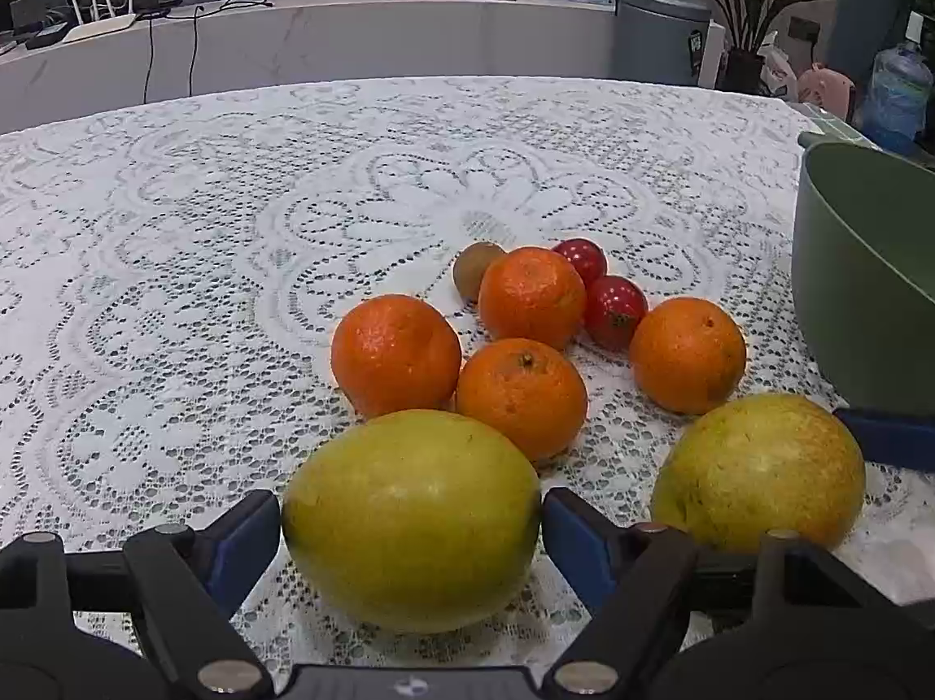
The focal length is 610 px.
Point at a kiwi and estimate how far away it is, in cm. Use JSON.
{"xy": [477, 267], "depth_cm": 26.1}
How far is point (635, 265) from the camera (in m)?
0.303
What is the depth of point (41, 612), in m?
0.063
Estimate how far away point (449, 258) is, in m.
0.300
